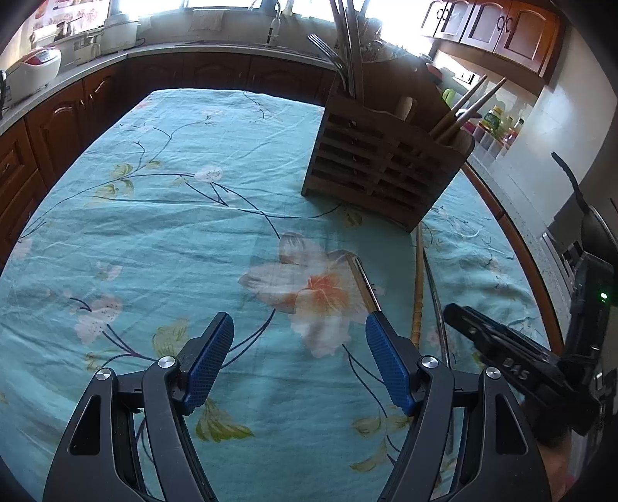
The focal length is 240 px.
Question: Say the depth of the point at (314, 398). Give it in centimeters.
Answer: approximately 13.3cm

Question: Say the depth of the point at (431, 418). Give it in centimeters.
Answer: approximately 4.7cm

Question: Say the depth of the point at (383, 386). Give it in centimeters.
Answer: approximately 14.6cm

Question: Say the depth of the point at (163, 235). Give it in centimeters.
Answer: approximately 17.6cm

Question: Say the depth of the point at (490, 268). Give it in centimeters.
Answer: approximately 26.8cm

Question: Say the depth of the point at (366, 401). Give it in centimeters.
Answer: approximately 13.8cm

